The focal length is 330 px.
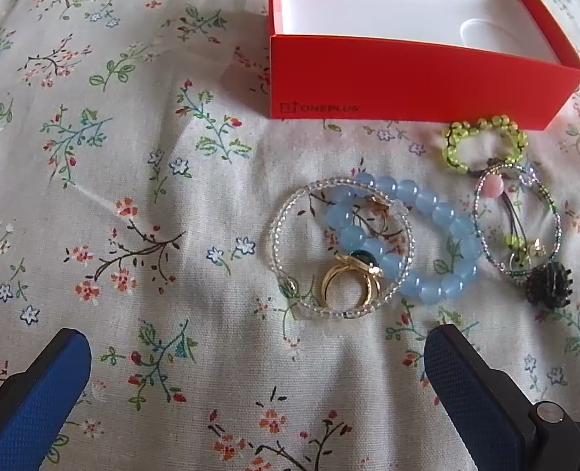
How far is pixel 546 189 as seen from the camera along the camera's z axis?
0.624ft

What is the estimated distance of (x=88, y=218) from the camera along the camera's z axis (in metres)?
0.17

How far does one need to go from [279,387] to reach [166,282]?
2.59 inches

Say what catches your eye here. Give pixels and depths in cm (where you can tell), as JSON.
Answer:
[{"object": "gold ring", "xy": [347, 277]}, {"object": "blue bead bracelet", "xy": [444, 213]}, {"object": "red box", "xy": [413, 86], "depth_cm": 18.0}, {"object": "thin multicolour bead bracelet", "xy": [517, 224]}, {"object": "clear bead bracelet", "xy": [346, 245]}, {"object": "black beaded ornament", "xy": [549, 286], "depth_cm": 16.3}]

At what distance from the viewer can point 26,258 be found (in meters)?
0.16

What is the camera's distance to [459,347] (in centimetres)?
9.4

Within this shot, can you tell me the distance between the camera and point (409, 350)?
6.28 inches

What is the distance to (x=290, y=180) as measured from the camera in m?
0.19

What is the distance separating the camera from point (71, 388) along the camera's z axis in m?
0.09

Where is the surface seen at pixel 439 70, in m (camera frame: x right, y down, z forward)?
(0.074, -0.079, 0.169)

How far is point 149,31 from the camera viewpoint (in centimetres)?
21.6

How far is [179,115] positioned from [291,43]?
0.231ft

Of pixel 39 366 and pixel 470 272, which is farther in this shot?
pixel 470 272

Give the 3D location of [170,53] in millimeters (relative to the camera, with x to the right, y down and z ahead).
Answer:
(-70, -108, 207)

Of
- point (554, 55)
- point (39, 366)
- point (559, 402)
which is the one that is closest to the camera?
point (39, 366)

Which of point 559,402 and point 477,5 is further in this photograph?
point 477,5

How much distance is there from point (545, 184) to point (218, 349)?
196 mm

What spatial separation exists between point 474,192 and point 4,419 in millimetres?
210
